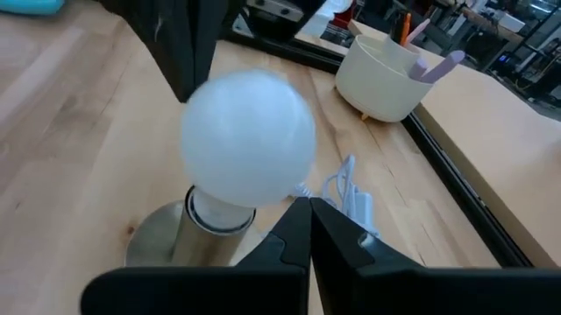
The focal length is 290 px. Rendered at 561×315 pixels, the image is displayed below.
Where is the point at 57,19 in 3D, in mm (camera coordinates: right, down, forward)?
(-267, -162, 330)

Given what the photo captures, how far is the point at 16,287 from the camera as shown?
0.506 ft

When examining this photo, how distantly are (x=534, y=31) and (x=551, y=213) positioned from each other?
4.82 metres

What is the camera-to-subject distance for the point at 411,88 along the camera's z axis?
1.312 feet

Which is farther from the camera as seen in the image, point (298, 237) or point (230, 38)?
point (230, 38)

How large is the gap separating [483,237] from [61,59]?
0.52 metres

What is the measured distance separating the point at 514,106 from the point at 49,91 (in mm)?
1117

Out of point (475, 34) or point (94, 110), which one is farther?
point (475, 34)

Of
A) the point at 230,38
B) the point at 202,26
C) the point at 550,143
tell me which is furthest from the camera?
the point at 550,143

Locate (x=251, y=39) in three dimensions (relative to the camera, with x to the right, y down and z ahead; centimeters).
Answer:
(-4.9, -19.0, 46.0)

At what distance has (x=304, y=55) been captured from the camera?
1.622 feet

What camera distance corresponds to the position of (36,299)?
0.504 feet

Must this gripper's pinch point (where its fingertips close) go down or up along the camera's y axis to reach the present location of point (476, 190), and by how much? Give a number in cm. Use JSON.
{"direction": "down", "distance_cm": 3.5}

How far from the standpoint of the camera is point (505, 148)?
564 millimetres

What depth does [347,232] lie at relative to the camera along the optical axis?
0.241ft

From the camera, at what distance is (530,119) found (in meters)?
0.82

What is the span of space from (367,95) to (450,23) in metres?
2.90

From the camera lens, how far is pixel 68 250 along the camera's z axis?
17.5 centimetres

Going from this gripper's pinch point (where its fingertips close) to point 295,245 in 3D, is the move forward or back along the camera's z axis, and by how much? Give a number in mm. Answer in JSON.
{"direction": "back", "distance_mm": 43}

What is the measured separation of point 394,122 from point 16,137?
0.46m

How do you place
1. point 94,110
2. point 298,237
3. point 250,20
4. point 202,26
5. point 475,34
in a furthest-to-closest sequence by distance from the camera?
point 475,34 → point 94,110 → point 250,20 → point 202,26 → point 298,237

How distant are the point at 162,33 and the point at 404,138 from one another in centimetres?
41.1

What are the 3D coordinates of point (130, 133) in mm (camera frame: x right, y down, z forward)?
(-139, -20, 256)

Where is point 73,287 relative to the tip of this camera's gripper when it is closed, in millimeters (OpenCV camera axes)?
(-133, 60, 54)

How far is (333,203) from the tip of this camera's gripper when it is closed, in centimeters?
19.0

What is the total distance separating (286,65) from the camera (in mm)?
476

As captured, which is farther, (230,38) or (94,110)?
(230,38)
